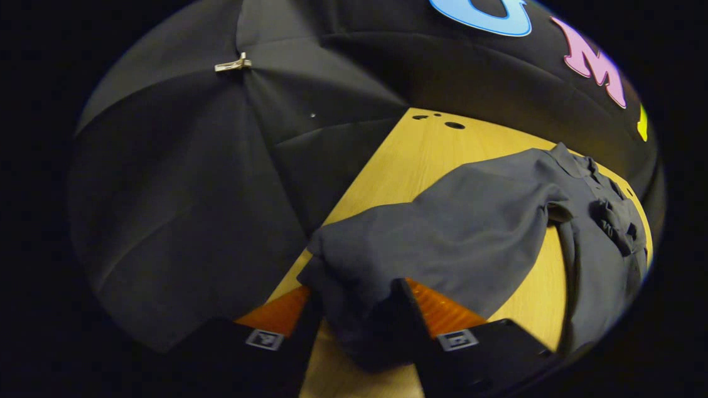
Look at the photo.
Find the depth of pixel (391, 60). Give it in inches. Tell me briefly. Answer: The camera is separated from pixel (391, 60) by 17 inches.
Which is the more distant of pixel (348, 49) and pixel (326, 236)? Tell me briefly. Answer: Measured from the camera, the farther of pixel (348, 49) and pixel (326, 236) is pixel (348, 49).
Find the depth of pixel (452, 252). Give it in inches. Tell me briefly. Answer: In this image, the depth of pixel (452, 252) is roughly 6 inches.
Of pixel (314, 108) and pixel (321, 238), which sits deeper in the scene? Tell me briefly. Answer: Comparing how far pixel (314, 108) and pixel (321, 238) are from the camera, the farther is pixel (314, 108).
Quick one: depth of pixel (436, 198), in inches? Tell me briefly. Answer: Pixel (436, 198) appears at a camera distance of 9 inches.
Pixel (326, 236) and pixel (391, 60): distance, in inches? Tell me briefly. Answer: The straight-line distance between pixel (326, 236) and pixel (391, 60) is 21 inches.
